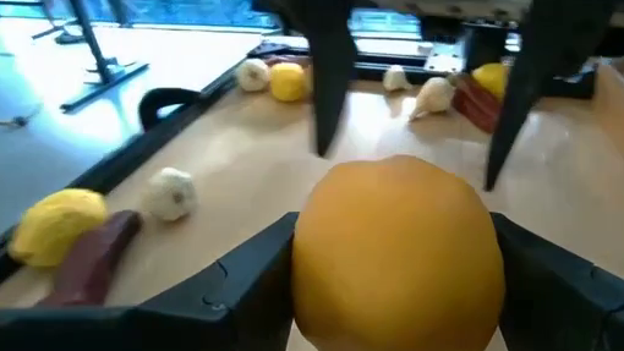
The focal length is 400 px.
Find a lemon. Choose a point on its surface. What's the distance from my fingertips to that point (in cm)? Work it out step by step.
Where the fingertips would meet: pixel (397, 231), depth ≈ 11.0 cm
Lemon: pixel (70, 212), depth ≈ 30.8 cm
Ahead = object depth − fingertip depth = 30.8 − 11.0 = 19.8 cm
Right of the fingertips ≈ -23.8 cm
Down from the fingertips ≈ 2.1 cm
Total distance = √(ahead² + right² + down²) = √(19.8² + (-23.8)² + 2.1²) = 31.0 cm
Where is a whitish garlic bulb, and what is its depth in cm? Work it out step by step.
Location: (437, 91)
Opposite edges: (417, 95), (449, 106)
Size in pixels = √((449 − 417)² + (106 − 95)²) = 34 px
Actual size ≈ 4.4 cm
Distance from the camera = focal length × actual size / size in pixels = 400 × 4.4 / 34 = 51.8 cm
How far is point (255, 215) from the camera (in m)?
0.359
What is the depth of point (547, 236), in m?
0.333
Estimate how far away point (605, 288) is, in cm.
6.5
